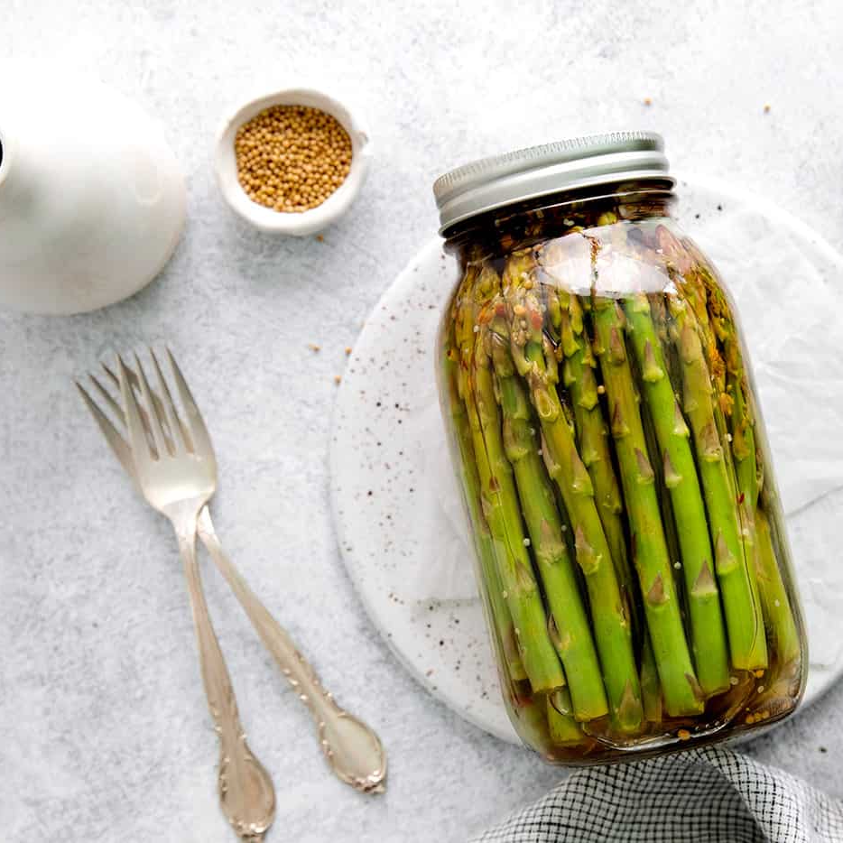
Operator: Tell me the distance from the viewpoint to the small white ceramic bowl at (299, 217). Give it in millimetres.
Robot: 534 millimetres
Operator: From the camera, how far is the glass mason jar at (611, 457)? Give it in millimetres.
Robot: 464 millimetres
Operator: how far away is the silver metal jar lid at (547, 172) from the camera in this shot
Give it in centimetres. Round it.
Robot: 46 centimetres
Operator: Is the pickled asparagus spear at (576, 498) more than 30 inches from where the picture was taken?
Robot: No
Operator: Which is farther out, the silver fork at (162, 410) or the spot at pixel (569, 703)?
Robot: The silver fork at (162, 410)
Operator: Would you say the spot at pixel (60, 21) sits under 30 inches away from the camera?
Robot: Yes
